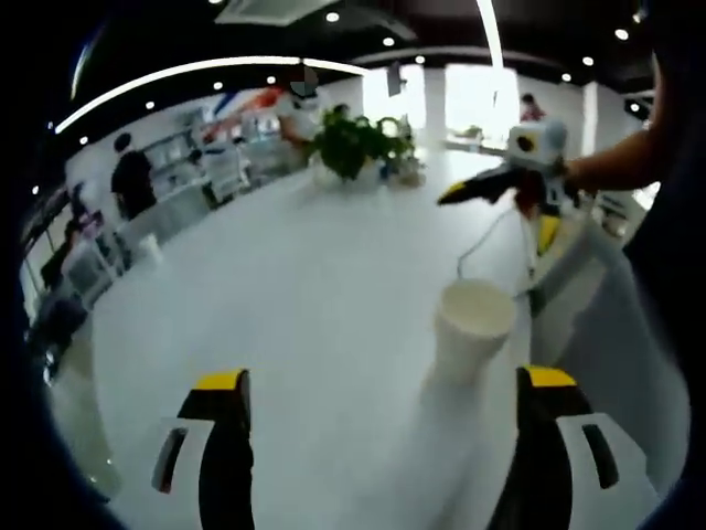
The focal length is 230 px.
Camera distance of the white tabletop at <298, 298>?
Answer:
38.3cm
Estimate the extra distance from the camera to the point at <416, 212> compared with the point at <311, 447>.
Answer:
45.2cm
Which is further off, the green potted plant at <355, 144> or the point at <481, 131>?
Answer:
the point at <481, 131>
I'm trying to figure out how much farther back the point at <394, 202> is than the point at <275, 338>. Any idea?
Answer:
40.6cm
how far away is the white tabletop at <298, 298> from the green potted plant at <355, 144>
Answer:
55.5cm
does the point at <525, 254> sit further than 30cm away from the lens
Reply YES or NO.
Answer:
YES
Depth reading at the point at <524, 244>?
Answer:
48.0cm
